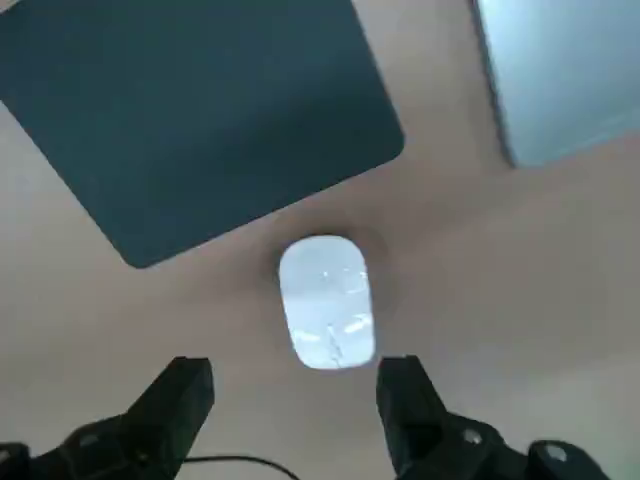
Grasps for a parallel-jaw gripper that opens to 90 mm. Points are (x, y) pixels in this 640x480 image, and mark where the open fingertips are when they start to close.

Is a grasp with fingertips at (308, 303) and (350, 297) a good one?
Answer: No

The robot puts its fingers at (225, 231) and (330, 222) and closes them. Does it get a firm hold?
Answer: No

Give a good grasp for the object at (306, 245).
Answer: [[273, 304], [386, 295]]

